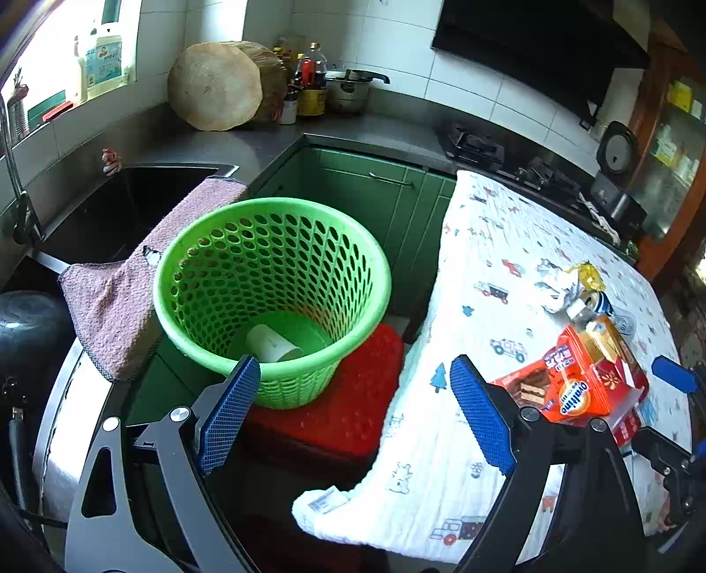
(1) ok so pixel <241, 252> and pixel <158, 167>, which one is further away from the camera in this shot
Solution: pixel <158, 167>
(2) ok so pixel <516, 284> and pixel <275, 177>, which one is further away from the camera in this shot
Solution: pixel <275, 177>
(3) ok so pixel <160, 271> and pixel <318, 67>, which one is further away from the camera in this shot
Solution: pixel <318, 67>
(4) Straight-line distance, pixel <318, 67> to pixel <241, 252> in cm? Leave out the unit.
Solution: 74.9
